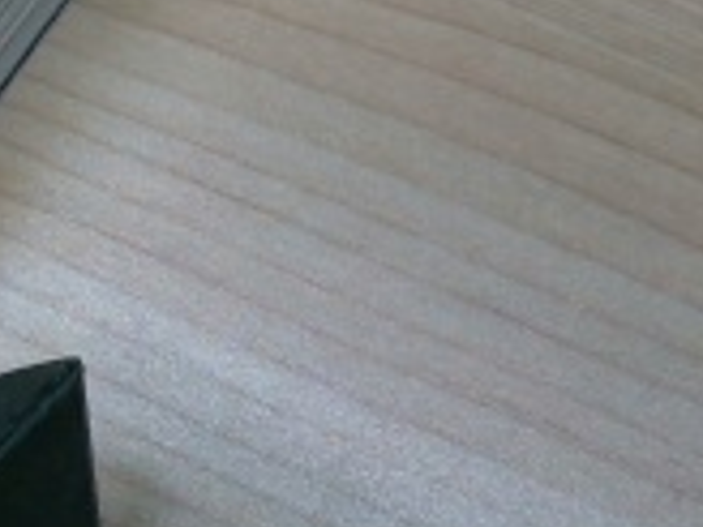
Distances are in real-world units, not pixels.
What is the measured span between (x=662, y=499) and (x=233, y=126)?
72mm

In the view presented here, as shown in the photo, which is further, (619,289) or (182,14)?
(182,14)

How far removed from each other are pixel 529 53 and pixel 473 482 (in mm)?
60

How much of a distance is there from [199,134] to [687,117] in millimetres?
65

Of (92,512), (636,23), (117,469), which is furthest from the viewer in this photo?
(636,23)

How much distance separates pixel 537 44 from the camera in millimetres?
130

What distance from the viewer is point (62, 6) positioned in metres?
0.136

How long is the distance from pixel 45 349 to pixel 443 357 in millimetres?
48

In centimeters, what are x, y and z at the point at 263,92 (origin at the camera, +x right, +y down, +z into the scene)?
(-1.2, -2.3, 12.9)

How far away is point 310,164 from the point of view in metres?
0.124

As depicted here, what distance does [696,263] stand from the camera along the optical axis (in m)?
0.115

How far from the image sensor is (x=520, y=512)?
0.337 ft

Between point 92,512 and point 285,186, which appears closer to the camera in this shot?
point 92,512

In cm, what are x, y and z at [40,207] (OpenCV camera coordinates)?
(-4.0, -0.7, 12.3)

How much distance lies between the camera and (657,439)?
106 mm

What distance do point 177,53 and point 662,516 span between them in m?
0.088

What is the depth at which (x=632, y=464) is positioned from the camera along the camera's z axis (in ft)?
0.342

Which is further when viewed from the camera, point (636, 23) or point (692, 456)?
point (636, 23)

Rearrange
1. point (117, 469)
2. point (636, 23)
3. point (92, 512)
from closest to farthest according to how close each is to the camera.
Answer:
point (92, 512)
point (117, 469)
point (636, 23)

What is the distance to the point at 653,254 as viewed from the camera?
116 mm

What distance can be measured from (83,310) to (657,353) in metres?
0.070

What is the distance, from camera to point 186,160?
12.5cm

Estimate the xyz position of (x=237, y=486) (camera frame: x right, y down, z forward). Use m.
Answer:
(-0.013, 0.026, 0.106)
